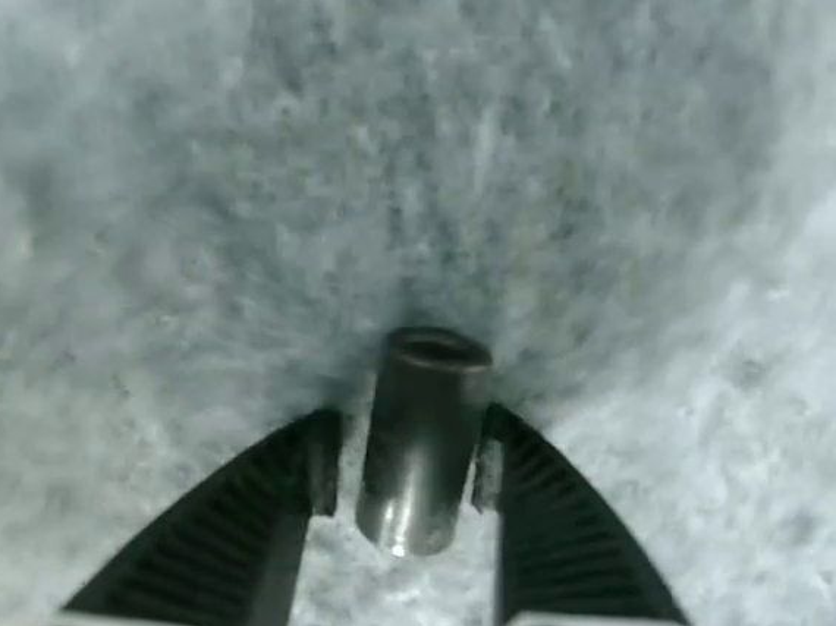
How much does the dark sleeve measure along its longest side, in millimeters?

36

How much jaw opening does the dark sleeve require, in millimeters?

17

